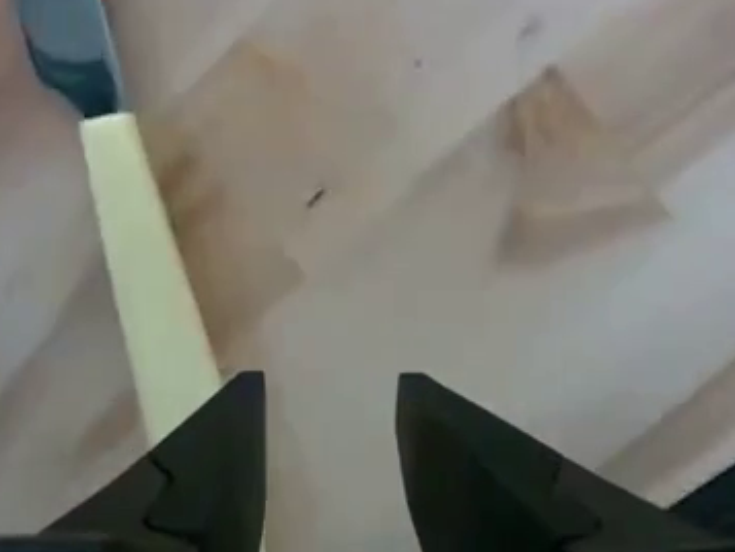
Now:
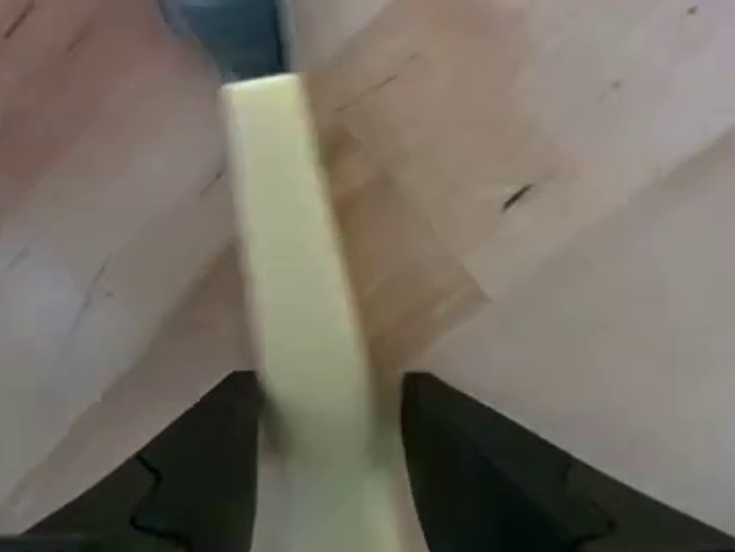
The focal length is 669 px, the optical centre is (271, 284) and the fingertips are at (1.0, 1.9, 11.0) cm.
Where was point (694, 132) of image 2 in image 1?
[434, 147]
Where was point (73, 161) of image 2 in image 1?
out of view
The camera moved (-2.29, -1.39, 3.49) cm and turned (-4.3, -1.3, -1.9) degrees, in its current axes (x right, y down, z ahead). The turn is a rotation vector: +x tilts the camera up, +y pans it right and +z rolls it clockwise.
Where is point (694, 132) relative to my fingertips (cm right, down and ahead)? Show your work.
Same point in image 1: (434, 147)
Lens distortion: small
With the camera's turn undone = (434, 147) rotated by (4.3, 1.3, 1.9) degrees = (459, 99)
Disparity in x = 459 - 694 = -235 px
Pixels from centre = 459 - 271 = 188 px
Depth = (focal length * move right - pixels from centre * move ahead) / disparity = (669 * (-2.29) - 188 * 3.49) / (-235) = (-1532.01 - 656.12) / (-235) = -2188.13 / (-235) = 9.3 cm
Right of the camera = (x - centre x) * depth / focal length = (694 - 271) * 9.3 / 669 = 5.9 cm
Down from the camera = (y - centre y) * depth / focal length = (132 - 284) * 9.3 / 669 = -2.1 cm
From the fingertips = (right, down, depth) - fingertips = (5.9, -2.1, 9.3) - (1.0, 1.9, 11.0) = (4.9, -4.0, -1.7) cm
If I closed now, would that point be between the fingertips? no
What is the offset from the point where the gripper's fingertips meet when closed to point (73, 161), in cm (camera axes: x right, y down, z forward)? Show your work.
Same point in image 1: out of view, so can't triangulate
Depth ≈ 10.1 cm
Right of the camera = (x - centre x) * depth / focal length = (73 - 271) * 10.1 / 669 = -3.0 cm
Down from the camera = (y - centre y) * depth / focal length = (161 - 284) * 10.1 / 669 = -1.9 cm
From the fingertips = (right, down, depth) - fingertips = (-3.0, -1.9, 10.1) - (1.0, 1.9, 11.0) = (-4.0, -3.8, -0.9) cm
If I closed now, would that point be between the fingertips? no
